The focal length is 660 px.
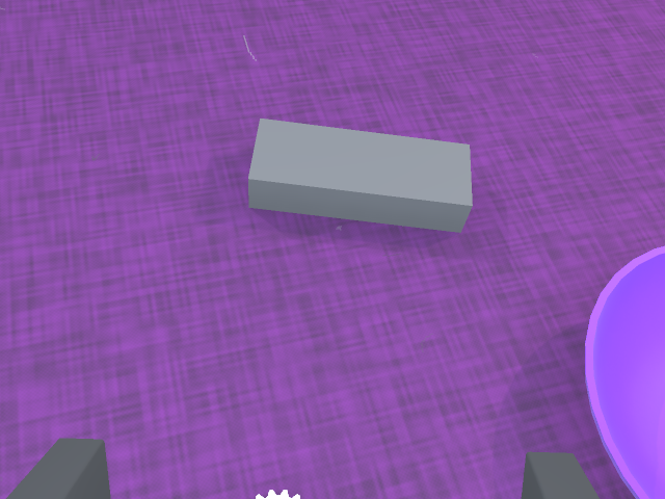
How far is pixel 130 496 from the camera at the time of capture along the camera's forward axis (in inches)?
9.12

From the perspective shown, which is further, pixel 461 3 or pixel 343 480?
pixel 461 3

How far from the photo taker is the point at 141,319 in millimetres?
269

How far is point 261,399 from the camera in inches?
10.03

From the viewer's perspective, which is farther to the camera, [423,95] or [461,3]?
[461,3]

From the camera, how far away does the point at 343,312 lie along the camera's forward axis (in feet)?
0.914

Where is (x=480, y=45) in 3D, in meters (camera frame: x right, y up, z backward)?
(0.087, 0.120, -0.383)

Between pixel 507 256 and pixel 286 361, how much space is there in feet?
0.375

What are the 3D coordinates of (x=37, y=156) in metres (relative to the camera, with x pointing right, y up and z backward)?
(-0.138, 0.043, -0.310)

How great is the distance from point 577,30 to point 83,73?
0.288 metres

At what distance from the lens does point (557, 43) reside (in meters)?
0.391

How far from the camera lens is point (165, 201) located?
302 millimetres

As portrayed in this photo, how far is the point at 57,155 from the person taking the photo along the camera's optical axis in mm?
311

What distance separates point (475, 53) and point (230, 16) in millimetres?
143

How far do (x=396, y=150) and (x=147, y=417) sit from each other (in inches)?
6.21

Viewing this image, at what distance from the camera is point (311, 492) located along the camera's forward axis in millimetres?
237

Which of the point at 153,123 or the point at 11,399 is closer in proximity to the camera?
the point at 11,399
